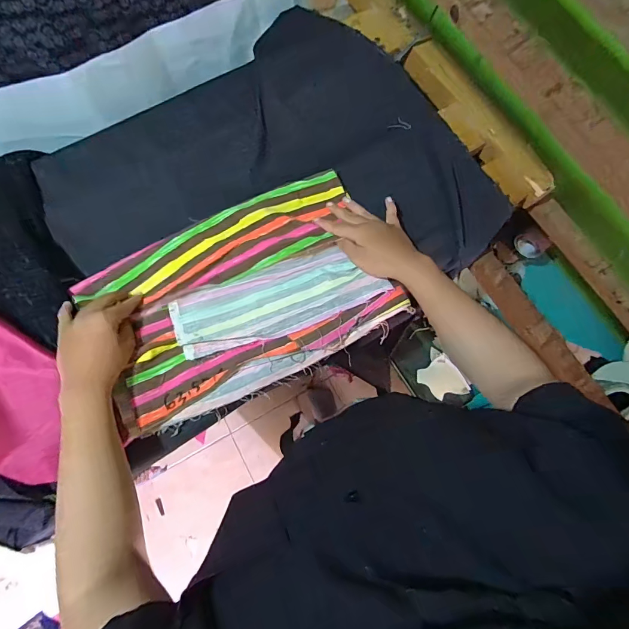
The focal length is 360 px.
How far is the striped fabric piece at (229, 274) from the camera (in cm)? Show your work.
Edge pixels: (118, 425), (406, 293)
Real size ≈ 42.7 cm
Size in the image = √((406 − 118)² + (425 − 293)²) = 317 px
Distance = focal length × real size ÷ size in the image = 360 × 42.7 ÷ 317 = 48.5 cm
